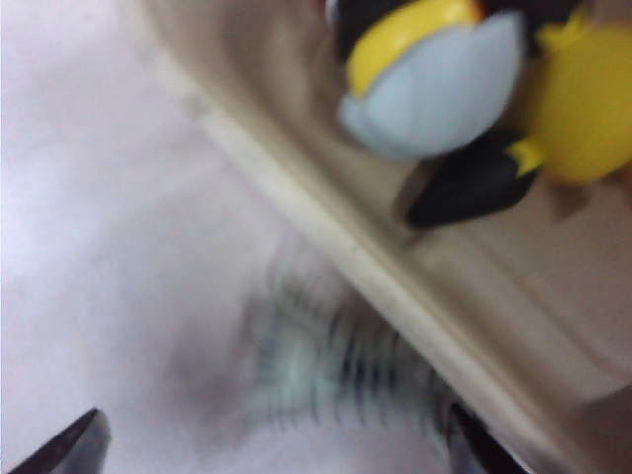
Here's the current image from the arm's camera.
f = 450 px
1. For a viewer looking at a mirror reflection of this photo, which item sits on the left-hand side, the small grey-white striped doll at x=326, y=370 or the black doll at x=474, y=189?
the black doll
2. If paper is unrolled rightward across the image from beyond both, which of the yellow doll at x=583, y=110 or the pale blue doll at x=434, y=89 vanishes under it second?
the yellow doll
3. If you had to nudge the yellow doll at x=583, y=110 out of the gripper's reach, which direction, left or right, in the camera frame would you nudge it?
right
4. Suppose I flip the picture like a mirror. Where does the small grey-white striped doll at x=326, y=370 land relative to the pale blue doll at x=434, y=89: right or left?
right
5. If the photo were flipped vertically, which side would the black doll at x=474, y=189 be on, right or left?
right
